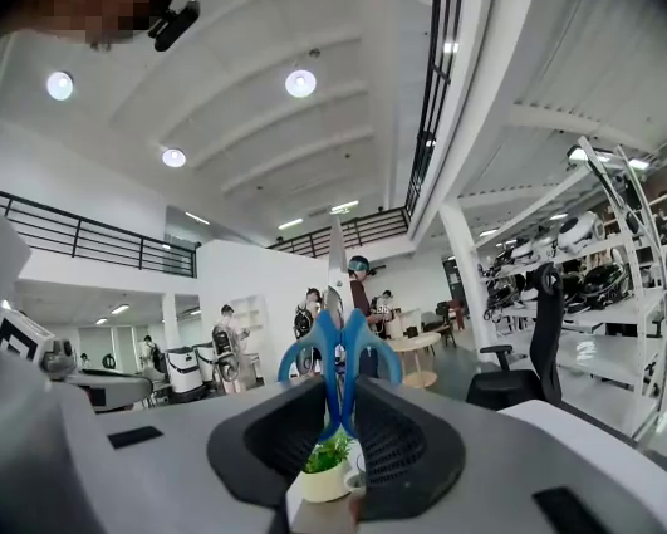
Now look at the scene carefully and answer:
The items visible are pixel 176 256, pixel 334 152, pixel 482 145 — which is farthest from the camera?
pixel 334 152

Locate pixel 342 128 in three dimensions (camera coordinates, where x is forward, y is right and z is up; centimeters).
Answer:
(494.6, 22.3, 404.3)

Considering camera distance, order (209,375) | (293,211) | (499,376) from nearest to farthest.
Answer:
1. (499,376)
2. (209,375)
3. (293,211)

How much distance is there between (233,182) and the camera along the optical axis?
5856 mm

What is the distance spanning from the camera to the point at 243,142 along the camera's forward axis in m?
4.627

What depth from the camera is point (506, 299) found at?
1710 millimetres

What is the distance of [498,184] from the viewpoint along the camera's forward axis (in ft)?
8.221

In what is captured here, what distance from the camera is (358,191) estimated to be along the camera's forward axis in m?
7.691

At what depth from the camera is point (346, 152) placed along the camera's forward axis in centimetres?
579.1

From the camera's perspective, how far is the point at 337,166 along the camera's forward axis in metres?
6.268

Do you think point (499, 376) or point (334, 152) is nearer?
point (499, 376)

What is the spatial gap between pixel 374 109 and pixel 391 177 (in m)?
2.131

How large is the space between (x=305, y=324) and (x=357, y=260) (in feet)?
3.896

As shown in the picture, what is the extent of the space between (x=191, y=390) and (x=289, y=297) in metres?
2.661

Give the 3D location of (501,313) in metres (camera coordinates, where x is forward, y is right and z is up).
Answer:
(1.644, 1.883, -0.485)

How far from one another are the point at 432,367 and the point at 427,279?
11.407 feet

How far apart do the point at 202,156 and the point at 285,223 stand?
4604 mm

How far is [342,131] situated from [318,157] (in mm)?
1148

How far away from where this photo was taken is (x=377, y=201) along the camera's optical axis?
27.940 ft

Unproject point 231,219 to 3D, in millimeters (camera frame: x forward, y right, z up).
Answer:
(6564, -3759, 1809)

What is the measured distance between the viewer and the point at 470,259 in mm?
2216

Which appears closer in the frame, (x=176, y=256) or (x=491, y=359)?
(x=491, y=359)

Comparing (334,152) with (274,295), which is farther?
(334,152)
